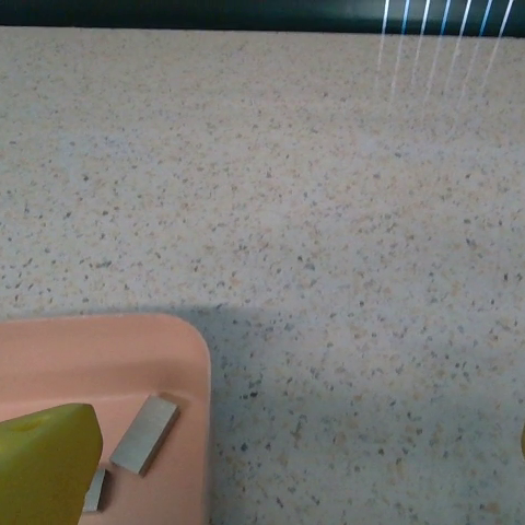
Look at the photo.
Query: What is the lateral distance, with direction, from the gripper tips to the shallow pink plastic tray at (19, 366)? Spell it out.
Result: left: one hundred five millimetres
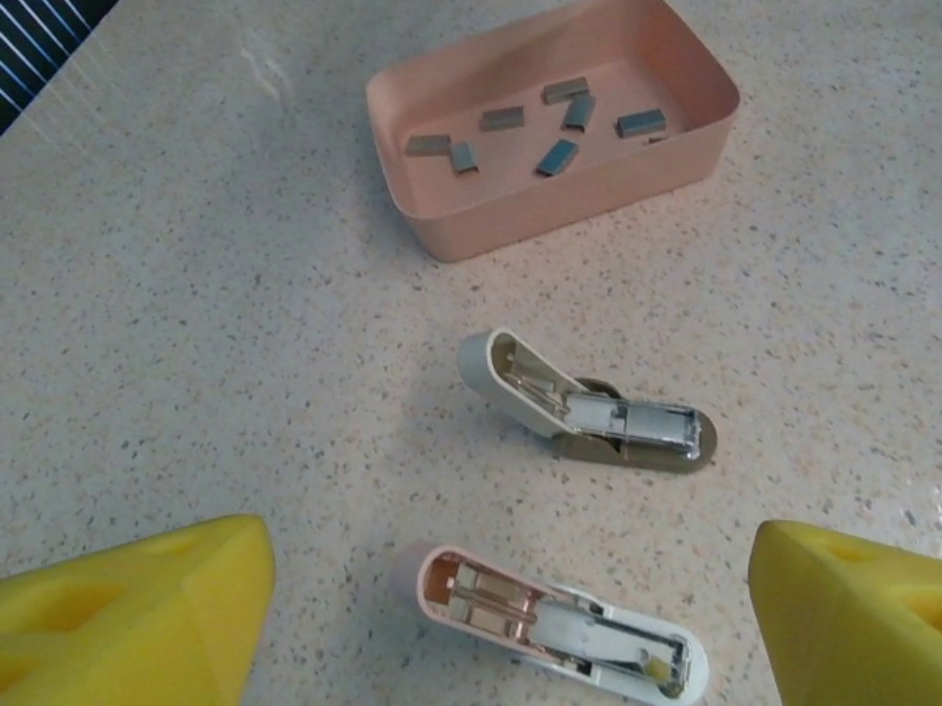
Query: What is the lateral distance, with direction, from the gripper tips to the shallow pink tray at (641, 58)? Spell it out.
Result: right: eighty-one millimetres
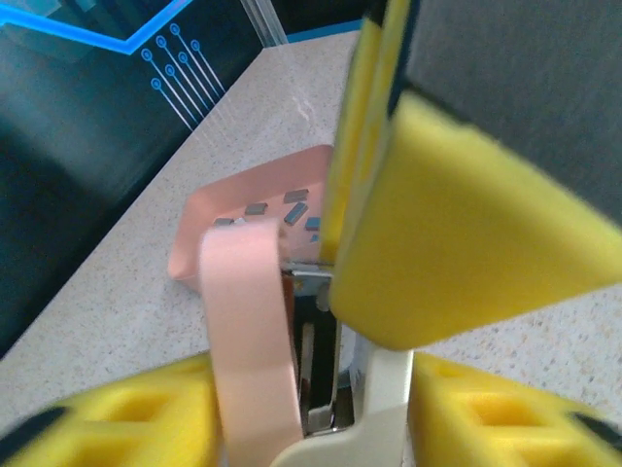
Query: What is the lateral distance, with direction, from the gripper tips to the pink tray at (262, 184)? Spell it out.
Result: left: sixty-two millimetres
